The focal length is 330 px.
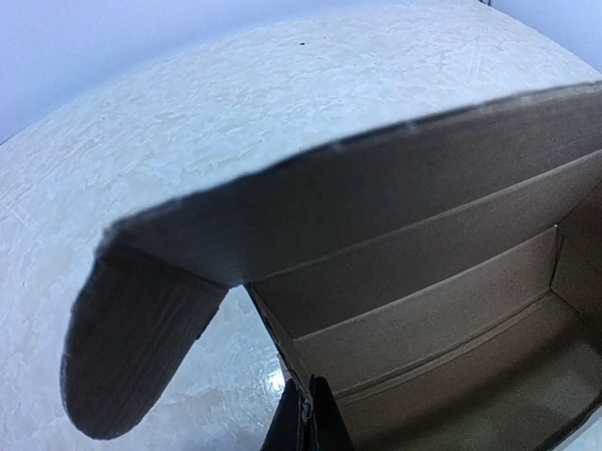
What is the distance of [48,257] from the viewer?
0.825ft

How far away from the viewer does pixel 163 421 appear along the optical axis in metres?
0.165

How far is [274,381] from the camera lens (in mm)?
176

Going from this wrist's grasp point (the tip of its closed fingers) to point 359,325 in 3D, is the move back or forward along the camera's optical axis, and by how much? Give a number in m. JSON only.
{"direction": "forward", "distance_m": 0.061}

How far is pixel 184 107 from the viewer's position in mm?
359

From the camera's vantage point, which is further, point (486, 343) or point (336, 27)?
point (336, 27)

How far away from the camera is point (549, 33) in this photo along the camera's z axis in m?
0.467

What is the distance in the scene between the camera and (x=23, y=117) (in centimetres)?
45.5

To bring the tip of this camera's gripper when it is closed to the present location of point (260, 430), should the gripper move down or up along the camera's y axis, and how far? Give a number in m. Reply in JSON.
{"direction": "down", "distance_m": 0.063}

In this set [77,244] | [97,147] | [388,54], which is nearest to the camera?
[77,244]

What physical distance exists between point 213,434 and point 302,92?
32.6 centimetres

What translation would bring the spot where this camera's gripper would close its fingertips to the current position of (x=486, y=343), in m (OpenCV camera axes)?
(0.100, 0.013, 0.061)

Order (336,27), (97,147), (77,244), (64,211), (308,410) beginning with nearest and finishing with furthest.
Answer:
(308,410)
(77,244)
(64,211)
(97,147)
(336,27)

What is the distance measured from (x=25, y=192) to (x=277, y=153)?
0.333 metres

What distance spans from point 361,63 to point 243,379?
365 mm

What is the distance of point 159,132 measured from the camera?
33.6 cm

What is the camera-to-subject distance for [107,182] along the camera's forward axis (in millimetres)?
300

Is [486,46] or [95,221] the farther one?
[486,46]

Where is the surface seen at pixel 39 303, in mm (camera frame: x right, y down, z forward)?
(-230, 68, 223)

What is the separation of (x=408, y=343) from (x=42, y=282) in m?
0.301

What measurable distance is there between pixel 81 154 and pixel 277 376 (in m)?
0.352

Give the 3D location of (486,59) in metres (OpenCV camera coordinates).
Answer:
(0.253, -0.228, 0.367)

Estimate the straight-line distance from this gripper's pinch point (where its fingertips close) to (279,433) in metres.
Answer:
0.031

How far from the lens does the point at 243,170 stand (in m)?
0.281

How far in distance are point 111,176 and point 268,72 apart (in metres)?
0.223

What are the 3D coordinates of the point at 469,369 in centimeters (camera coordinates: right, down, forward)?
(8.8, 7.6, 14.9)
